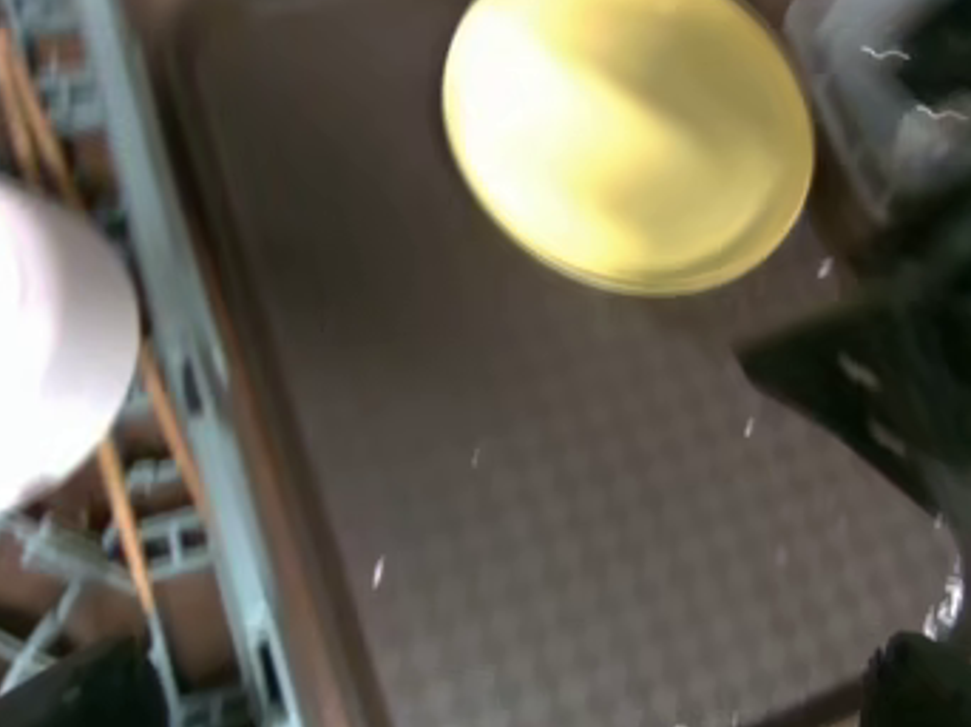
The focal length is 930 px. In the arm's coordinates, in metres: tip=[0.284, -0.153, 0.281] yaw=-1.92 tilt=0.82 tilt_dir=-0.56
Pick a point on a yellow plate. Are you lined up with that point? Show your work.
Yellow plate: at (628, 132)
Spot straight below the gripper: (339, 681)
Offset right in the image ≈ 0.125 m
Offset up in the image ≈ 0.259 m
Image right, in the arm's axes = (cos(yaw), sin(yaw)) = (cos(-1.92), sin(-1.92)) = (-0.342, -0.940)
Image up, in the arm's axes = (-sin(yaw), cos(yaw)) = (0.940, -0.342)
Move = offset right × image right + offset up × image up = 0.125 × (-0.342, -0.940) + 0.259 × (0.940, -0.342) = (0.201, -0.206) m
Goal = tip + move = (0.284, -0.153) + (0.201, -0.206) = (0.485, -0.359) m
Length of the move = √(0.201² + (-0.206)²) = 0.288 m
Lined up (within 0.02 m)? 0.288 ≥ 0.02, so no
